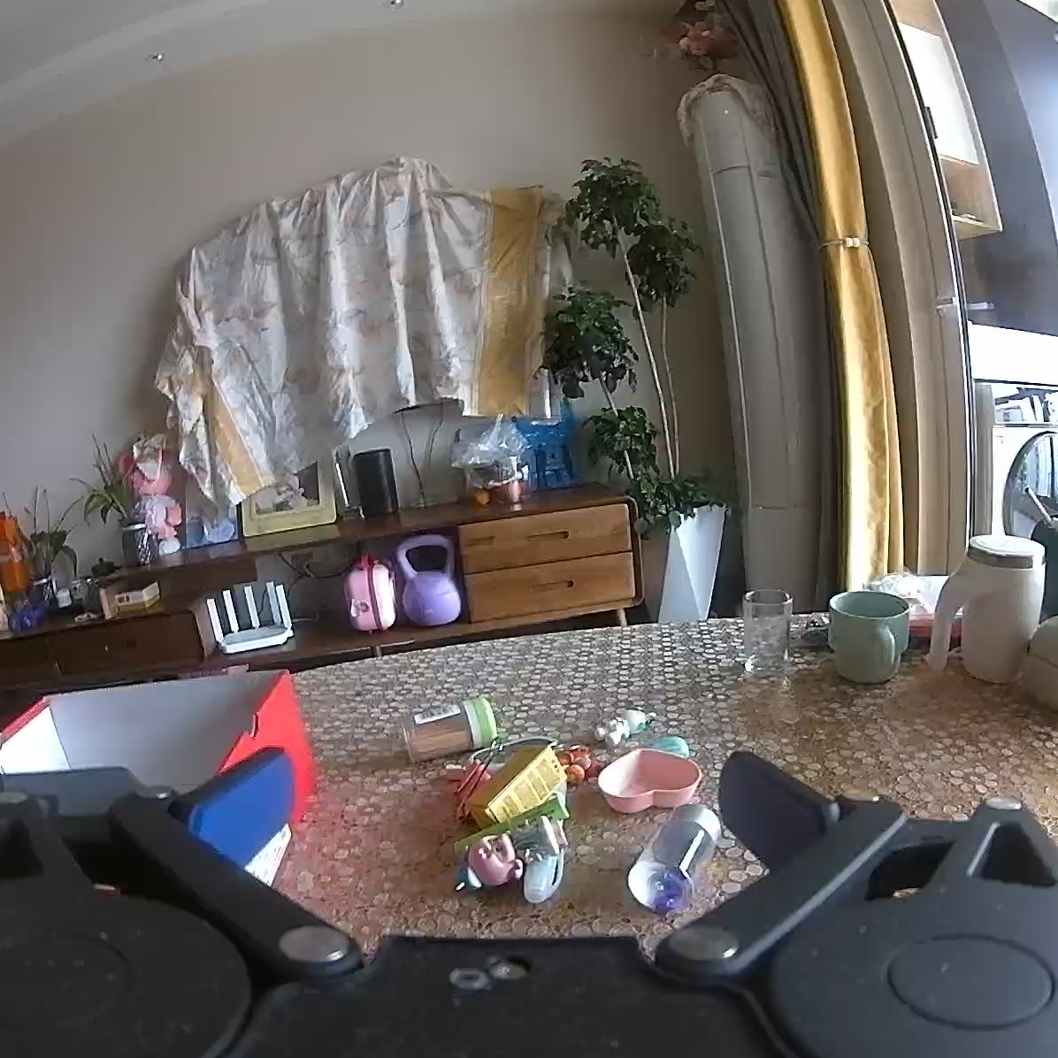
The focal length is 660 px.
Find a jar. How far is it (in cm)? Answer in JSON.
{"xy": [438, 730], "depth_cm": 56.5}
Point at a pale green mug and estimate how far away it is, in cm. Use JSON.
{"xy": [866, 625], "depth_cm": 56.4}
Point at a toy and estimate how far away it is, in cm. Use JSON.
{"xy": [630, 722], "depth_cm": 57.2}
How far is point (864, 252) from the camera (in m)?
1.473
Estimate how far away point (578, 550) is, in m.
1.916
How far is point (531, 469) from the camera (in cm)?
208.0
